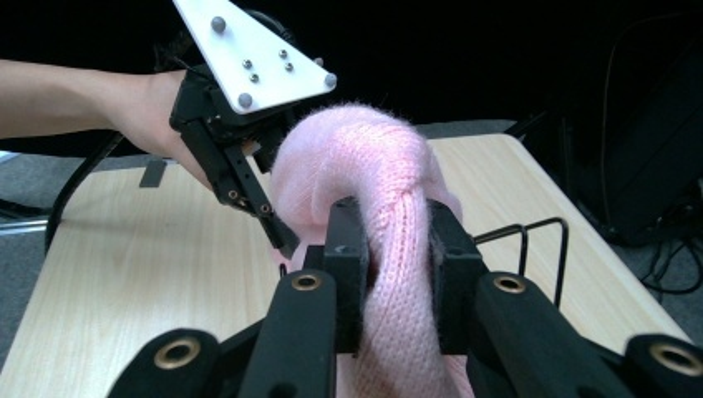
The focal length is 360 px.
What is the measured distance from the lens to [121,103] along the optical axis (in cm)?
24.5

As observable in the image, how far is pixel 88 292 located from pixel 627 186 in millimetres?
1487

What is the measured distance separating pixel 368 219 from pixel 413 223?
11 millimetres

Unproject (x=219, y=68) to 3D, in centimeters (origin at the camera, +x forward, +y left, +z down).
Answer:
(16.5, 6.0, -6.0)

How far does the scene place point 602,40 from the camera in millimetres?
1118

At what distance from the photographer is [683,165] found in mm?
1061

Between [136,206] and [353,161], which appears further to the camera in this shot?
[136,206]

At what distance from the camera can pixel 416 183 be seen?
9.0 centimetres

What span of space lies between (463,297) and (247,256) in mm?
330

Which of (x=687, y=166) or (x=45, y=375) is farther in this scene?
(x=687, y=166)

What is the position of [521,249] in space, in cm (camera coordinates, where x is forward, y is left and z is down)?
(41.0, -19.5, 5.8)

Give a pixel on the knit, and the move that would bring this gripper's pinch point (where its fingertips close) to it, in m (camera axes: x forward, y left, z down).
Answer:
(398, 224), offset (-0.029, -0.002, -0.001)

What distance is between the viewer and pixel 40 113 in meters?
0.260

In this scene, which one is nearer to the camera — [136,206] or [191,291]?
[191,291]

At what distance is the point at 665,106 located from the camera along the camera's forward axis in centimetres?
106.7

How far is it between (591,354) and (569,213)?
1.580 ft

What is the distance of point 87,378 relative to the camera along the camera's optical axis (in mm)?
286

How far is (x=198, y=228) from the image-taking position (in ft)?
1.294
